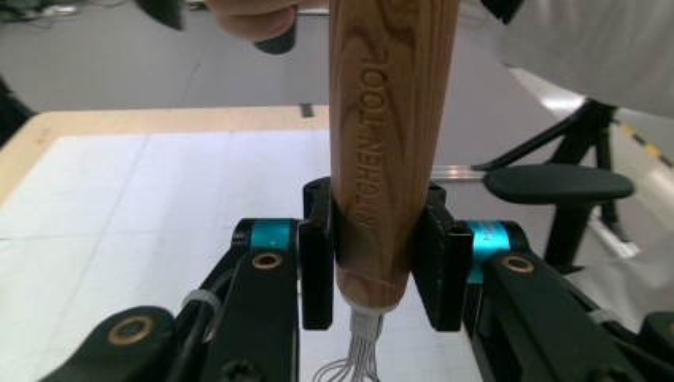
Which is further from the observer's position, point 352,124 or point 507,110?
point 507,110

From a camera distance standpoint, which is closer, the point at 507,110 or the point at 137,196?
the point at 137,196

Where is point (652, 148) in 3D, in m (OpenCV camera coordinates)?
(1.550, -0.205, 1.684)

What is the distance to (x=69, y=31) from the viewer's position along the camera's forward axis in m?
2.247

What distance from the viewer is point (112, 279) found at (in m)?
0.348

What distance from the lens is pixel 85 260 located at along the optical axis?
36.1 centimetres

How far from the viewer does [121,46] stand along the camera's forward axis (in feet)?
6.966

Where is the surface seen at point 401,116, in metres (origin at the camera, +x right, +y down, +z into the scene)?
(0.013, -0.015, 0.071)

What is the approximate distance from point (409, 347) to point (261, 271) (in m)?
0.289

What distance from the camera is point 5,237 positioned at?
376 mm

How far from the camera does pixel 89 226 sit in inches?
15.45

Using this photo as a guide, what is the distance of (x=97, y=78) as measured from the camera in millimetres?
1835

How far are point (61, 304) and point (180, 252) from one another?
11.2 cm

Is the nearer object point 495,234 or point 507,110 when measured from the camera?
point 495,234

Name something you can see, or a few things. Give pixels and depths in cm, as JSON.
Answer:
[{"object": "wooden handle", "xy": [382, 159], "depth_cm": 7.6}]

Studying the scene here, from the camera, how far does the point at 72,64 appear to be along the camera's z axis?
1933mm

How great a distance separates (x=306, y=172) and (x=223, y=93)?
150.0 centimetres

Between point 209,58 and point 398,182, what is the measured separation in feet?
7.500
